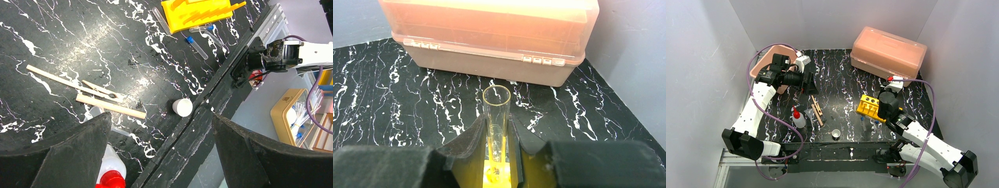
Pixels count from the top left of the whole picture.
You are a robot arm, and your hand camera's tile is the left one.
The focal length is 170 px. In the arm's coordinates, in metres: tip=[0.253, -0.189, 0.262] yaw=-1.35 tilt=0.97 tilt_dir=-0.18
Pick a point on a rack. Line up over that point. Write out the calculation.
Rack: at (184, 17)
Where the gripper would land: (106, 102)
Error right in the image ≈ 0.184 m
Error up in the image ≈ 0.209 m
Image right, in the arm's axes = (cos(yaw), sin(yaw)) = (cos(-1.35), sin(-1.35)) = (0.219, -0.976)
Image up, in the arm's axes = (-sin(yaw), cos(yaw)) = (0.976, 0.219)
Move = error right × image right + error up × image up = 0.184 × (0.219, -0.976) + 0.209 × (0.976, 0.219) = (0.244, -0.134) m
New position = tip + move = (0.253, -0.189) + (0.244, -0.134) = (0.497, -0.323) m
Distance to move = √(0.244² + (-0.134)²) = 0.278 m
Lined up before the move (within 0.02 m)? 0.278 ≥ 0.02, so no
